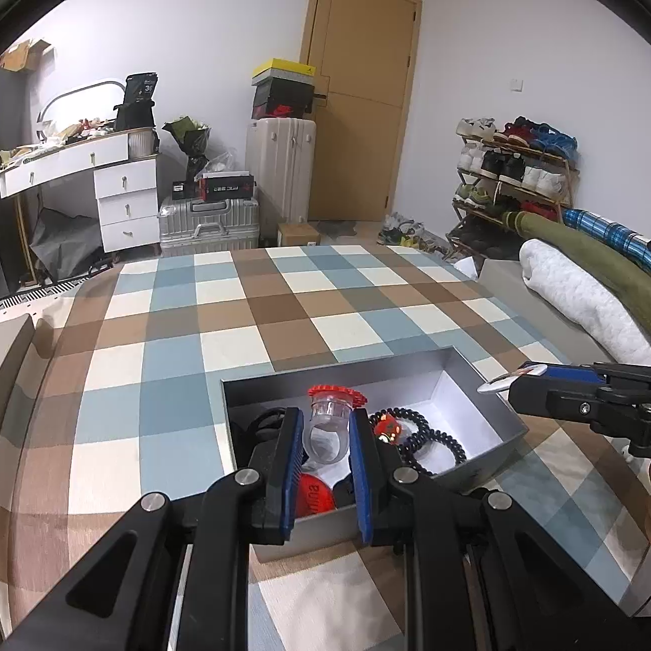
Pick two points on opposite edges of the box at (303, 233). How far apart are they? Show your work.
True size ≈ 20.5 cm
Edge pixels: (277, 235), (319, 233)
Size in pixels = √((319 - 277)² + (235 - 233)²) = 42 px
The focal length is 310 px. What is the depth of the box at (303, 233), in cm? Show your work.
Distance = focal length · true size / size in pixels = 310 · 20.5 / 42 = 151.3 cm
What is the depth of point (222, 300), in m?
0.375
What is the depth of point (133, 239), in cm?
133.6
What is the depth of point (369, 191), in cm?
219.5
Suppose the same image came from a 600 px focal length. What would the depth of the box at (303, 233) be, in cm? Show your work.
Distance = focal length · true size / size in pixels = 600 · 20.5 / 42 = 292.9 cm
